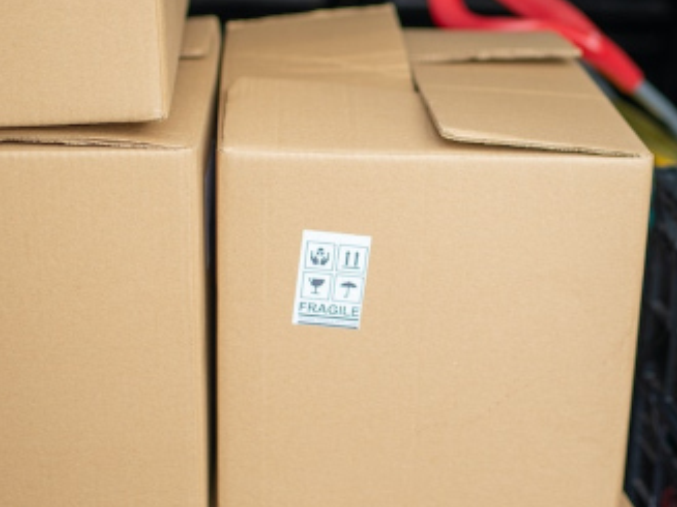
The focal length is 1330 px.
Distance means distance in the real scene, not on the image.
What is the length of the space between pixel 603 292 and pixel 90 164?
51 centimetres

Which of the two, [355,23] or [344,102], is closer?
[344,102]

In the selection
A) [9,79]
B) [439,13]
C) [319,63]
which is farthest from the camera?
[439,13]

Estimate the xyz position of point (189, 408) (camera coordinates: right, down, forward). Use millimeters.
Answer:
(-145, 153, 1347)

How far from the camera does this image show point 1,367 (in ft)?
4.36

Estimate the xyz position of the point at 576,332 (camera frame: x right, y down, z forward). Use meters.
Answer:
(0.24, 0.08, 1.34)

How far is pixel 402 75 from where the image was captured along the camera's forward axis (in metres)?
1.55

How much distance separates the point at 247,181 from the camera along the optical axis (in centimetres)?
128

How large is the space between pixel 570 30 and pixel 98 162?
1038 millimetres

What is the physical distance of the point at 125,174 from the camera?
1.26 meters

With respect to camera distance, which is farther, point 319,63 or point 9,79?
point 319,63

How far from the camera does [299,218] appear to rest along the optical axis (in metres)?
1.29

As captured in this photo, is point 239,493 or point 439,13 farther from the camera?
point 439,13

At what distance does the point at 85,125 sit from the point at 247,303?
227mm

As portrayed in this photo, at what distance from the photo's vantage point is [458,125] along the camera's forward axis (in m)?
1.30

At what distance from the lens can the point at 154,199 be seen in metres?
1.27

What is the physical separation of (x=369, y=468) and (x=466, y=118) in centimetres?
37

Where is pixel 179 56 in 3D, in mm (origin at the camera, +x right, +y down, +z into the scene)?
(-176, -219, 1514)

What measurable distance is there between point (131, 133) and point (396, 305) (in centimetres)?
30

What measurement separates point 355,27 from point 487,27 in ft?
1.21

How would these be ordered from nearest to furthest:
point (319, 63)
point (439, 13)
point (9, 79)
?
point (9, 79) < point (319, 63) < point (439, 13)

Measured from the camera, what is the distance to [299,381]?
135cm

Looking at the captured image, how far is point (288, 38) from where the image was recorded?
171 centimetres
